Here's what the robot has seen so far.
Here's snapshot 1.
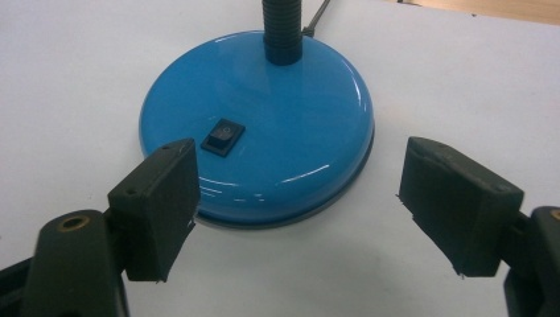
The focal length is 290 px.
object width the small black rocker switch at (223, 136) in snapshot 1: 0.015 metres
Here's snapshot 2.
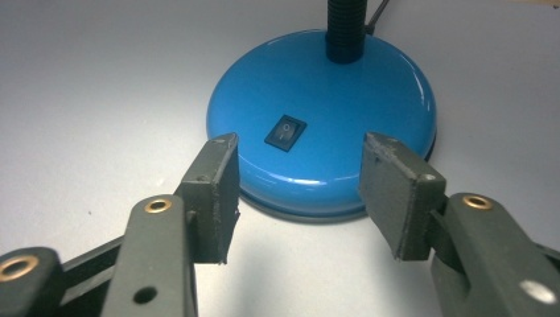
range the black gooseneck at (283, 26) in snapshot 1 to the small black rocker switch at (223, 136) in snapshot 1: 0.072 metres
